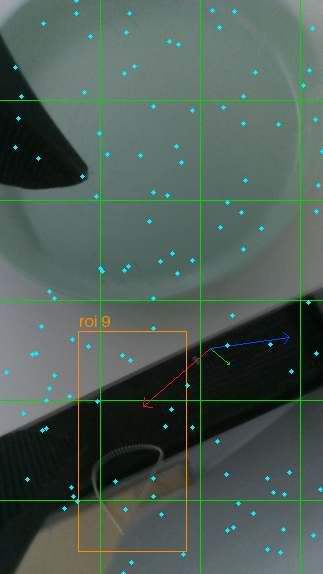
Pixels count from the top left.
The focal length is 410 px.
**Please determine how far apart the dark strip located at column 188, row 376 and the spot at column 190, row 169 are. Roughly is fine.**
0.81 metres

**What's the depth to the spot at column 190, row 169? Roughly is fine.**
0.22 metres

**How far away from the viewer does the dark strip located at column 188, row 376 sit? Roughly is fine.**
0.98 metres

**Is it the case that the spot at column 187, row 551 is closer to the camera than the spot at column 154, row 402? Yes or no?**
Yes

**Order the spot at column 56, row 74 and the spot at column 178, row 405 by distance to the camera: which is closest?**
The spot at column 56, row 74

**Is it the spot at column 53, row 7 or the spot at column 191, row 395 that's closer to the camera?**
The spot at column 53, row 7

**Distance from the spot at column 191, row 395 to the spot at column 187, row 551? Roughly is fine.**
0.60 metres

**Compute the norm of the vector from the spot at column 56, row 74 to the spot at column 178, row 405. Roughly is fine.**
0.84 metres

